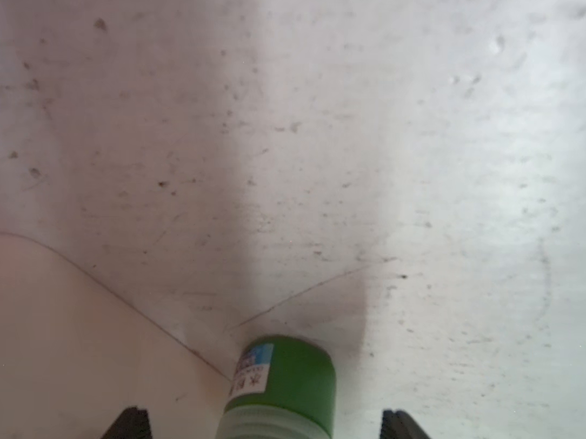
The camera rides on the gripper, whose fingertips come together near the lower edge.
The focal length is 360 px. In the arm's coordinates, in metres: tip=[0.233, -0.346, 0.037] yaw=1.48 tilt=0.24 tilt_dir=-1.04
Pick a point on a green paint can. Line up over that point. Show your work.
Green paint can: at (288, 385)
Spot straight below the gripper: (276, 431)
Offset right in the picture: about 0.002 m
Offset up in the picture: about 0.005 m
Picture right, in the arm's axes = (cos(yaw), sin(yaw)) = (cos(1.48), sin(1.48)) = (0.091, 0.996)
Picture up, in the arm's axes = (-sin(yaw), cos(yaw)) = (-0.996, 0.091)
Move = offset right * picture right + offset up * picture up = 0.002 * (0.091, 0.996) + 0.005 * (-0.996, 0.091) = (-0.005, 0.002) m
Goal = tip + move = (0.233, -0.346) + (-0.005, 0.002) = (0.228, -0.344) m
Length of the move = sqrt((-0.005)^2 + 0.002^2) = 0.005 m
Lined up to begin with (within 0.02 m)? 0.005 < 0.02, so yes
